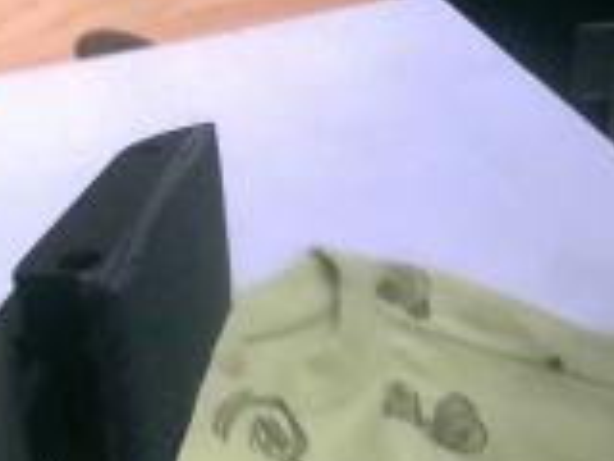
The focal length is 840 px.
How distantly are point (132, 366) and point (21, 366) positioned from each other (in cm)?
1.0

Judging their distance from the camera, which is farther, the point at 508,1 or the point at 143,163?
the point at 508,1

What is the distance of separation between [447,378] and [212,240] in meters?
0.228

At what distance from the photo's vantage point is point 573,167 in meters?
0.492

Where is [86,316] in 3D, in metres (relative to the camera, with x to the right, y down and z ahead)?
(-0.020, 0.008, 0.079)

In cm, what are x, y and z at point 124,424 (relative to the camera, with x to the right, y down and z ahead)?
(-1.8, 1.9, 8.3)

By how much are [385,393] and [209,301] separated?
205 mm

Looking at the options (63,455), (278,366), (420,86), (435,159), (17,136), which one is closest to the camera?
(63,455)

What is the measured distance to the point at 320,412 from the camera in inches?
11.06

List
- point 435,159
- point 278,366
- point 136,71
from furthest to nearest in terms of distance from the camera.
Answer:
point 435,159 > point 136,71 > point 278,366

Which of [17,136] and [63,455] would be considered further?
[17,136]

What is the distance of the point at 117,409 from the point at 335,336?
23.2cm

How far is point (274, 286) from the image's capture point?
0.320 metres

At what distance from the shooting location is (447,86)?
50.4cm

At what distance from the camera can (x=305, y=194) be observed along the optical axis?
37.9 cm

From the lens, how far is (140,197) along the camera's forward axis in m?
0.093

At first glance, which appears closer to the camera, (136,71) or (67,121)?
(67,121)

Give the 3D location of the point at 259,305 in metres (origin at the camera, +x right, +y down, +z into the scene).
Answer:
(-0.017, 0.028, 0.308)

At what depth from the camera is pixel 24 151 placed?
334mm

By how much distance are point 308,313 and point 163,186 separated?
222 millimetres

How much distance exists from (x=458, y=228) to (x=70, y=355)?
13.28 inches

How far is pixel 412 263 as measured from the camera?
0.374 meters

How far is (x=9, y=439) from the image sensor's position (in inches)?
2.54
